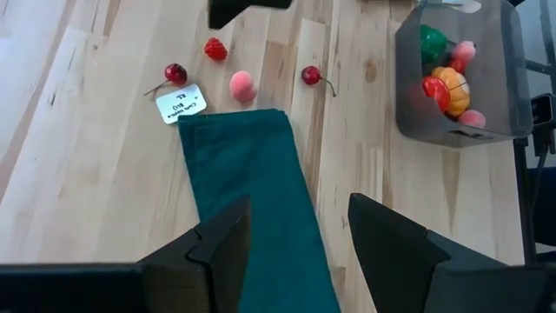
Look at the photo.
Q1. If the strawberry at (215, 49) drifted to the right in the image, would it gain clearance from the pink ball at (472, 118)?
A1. no

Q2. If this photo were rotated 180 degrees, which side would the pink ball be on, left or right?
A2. left

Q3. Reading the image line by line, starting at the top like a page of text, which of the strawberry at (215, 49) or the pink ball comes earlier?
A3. the strawberry

